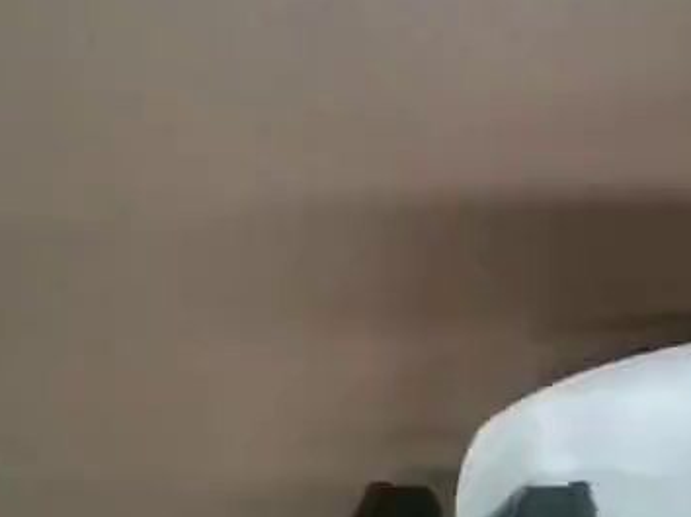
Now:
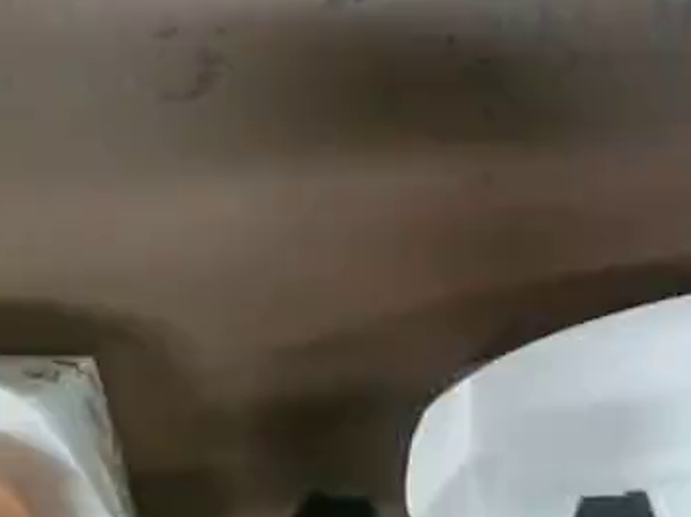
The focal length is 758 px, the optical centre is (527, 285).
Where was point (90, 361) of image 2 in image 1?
out of view
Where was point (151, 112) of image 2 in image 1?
out of view
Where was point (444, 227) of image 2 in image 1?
out of view
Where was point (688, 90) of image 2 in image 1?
out of view
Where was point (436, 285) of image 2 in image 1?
out of view
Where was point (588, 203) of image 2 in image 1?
out of view
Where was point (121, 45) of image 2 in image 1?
out of view
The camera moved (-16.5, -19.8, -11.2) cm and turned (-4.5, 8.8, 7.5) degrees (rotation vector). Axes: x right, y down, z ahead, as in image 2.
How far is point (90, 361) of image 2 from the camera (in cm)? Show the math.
In image 1: out of view, so can't triangulate
Depth ≈ 17.1 cm
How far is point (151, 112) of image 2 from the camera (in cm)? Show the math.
In image 1: out of view, so can't triangulate
Depth ≈ 15.8 cm
